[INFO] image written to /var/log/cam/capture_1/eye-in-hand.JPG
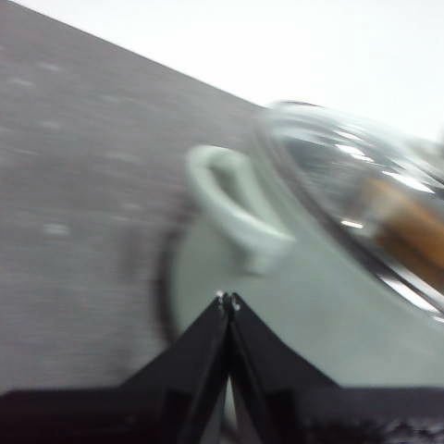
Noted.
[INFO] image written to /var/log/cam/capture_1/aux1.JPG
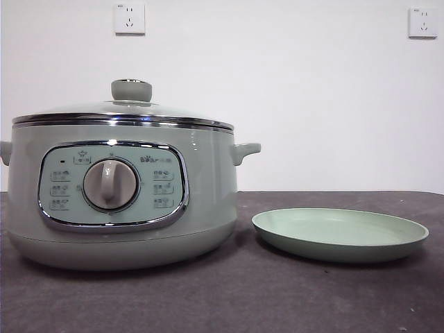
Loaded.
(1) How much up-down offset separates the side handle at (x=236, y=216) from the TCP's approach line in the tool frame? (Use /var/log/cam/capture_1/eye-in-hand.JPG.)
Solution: up 0.4 in
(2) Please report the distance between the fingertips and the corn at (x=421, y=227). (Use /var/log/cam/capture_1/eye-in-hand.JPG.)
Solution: 5.5 in
